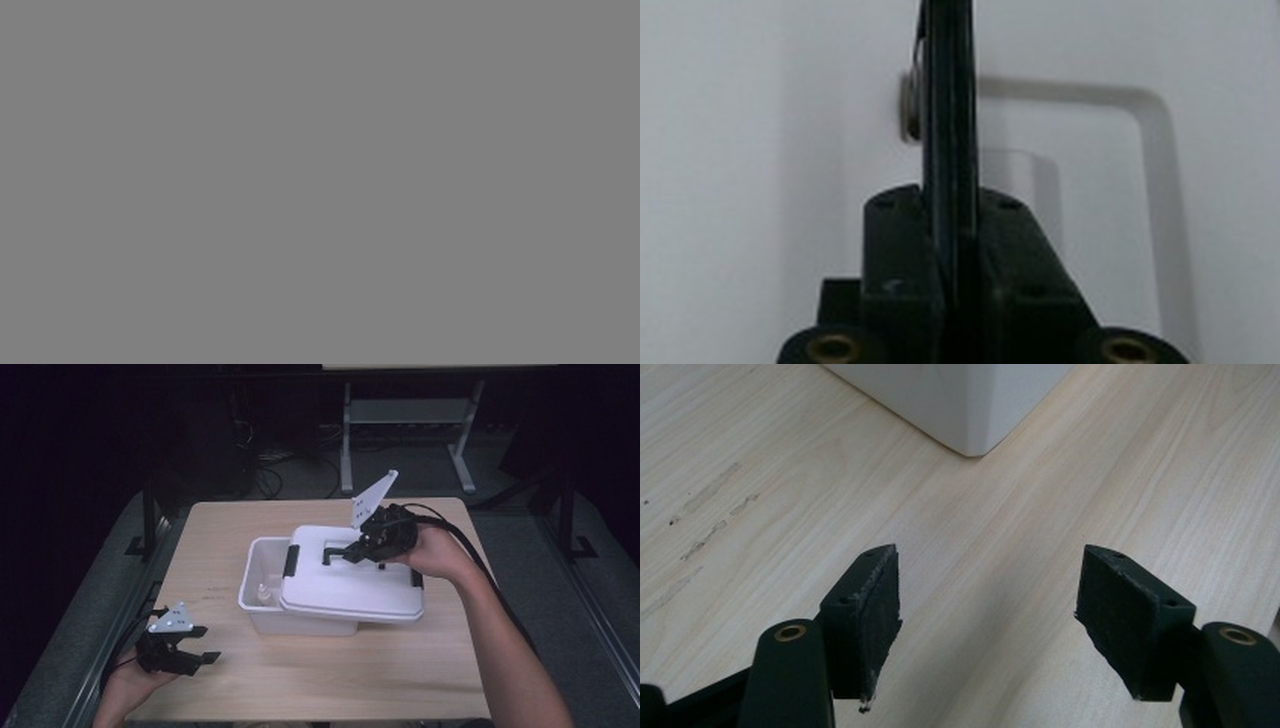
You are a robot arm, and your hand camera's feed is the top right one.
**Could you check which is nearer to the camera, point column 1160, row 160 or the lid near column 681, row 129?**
The lid near column 681, row 129, by the look of it.

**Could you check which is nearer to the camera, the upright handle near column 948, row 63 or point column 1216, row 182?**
The upright handle near column 948, row 63, by the look of it.

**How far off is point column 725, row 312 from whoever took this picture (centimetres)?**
Somewhere near 10.1 centimetres.

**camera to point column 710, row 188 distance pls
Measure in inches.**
The camera is 4.3 inches from point column 710, row 188.

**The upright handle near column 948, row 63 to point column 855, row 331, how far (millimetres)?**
Looks like 44 millimetres.

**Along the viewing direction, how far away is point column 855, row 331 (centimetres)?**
7.2 centimetres.

